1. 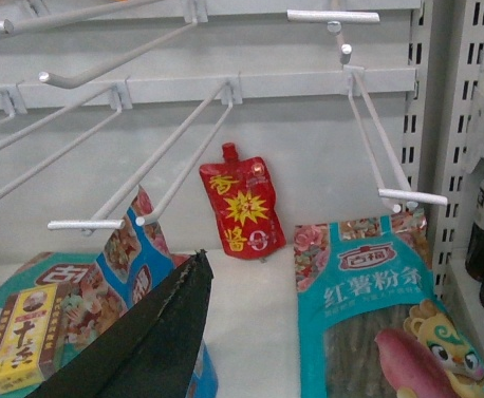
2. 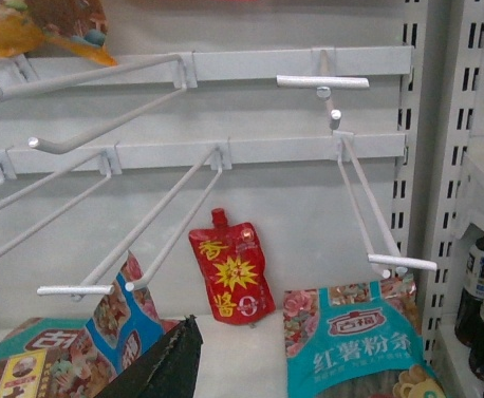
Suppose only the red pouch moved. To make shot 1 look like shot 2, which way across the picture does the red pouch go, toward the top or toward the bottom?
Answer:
toward the bottom
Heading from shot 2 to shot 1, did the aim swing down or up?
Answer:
down
